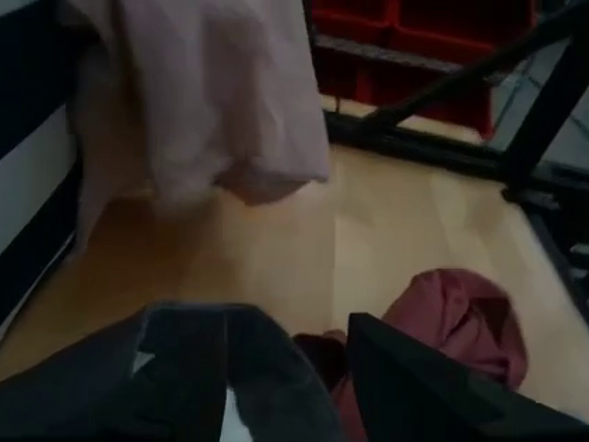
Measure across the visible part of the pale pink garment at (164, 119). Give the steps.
Real size ≈ 17.3 cm
Edges: (76, 123), (321, 112)
Size in the image = √((321 − 76)² + (123 − 112)²) = 245 px
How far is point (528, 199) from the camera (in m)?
0.617
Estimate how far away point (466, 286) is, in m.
0.350
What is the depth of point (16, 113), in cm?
24.0
